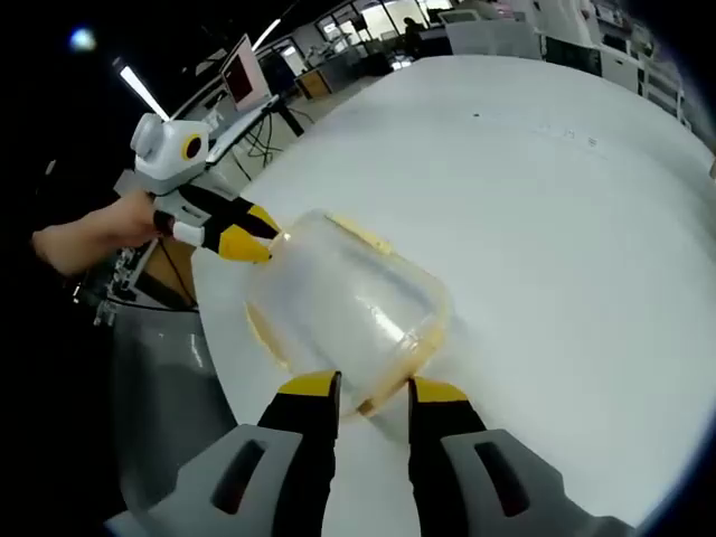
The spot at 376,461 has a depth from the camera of 15.3 centimetres.
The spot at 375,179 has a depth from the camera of 33.3 centimetres.
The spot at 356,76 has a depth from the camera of 369.9 centimetres.
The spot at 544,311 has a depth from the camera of 15.6 centimetres.
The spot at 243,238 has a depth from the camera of 18.6 centimetres.
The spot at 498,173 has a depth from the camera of 24.3 centimetres.
